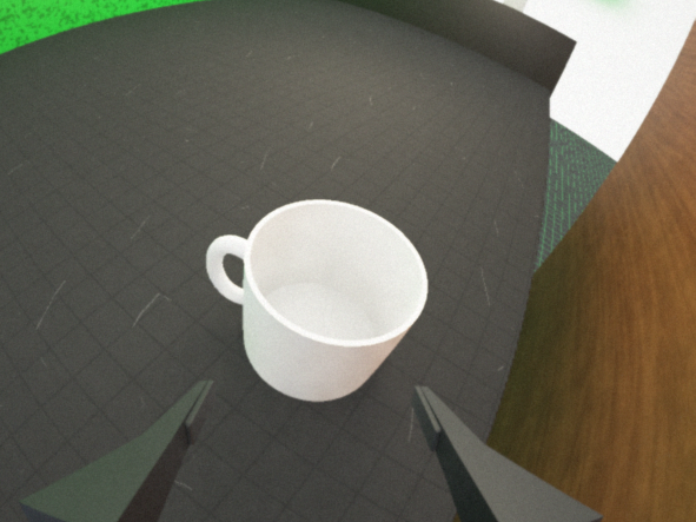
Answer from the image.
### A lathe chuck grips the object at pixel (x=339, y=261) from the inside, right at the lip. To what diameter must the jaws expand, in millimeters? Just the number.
93

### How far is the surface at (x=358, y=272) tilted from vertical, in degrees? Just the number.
2

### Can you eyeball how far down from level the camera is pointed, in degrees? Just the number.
46

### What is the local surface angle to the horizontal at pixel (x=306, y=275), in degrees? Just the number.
87

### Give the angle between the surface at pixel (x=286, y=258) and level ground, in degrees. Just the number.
88

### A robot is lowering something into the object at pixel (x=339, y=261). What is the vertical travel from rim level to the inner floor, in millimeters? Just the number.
76

